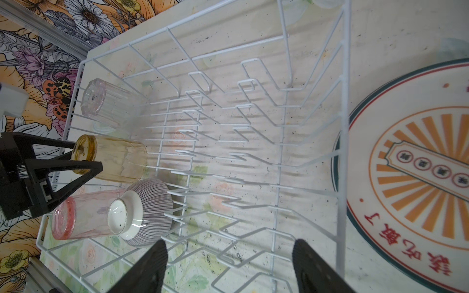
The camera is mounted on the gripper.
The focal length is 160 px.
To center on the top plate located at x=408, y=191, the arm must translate right.
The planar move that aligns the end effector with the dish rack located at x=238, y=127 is 18 mm right and 2 mm up.
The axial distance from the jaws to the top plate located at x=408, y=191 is 56 mm.
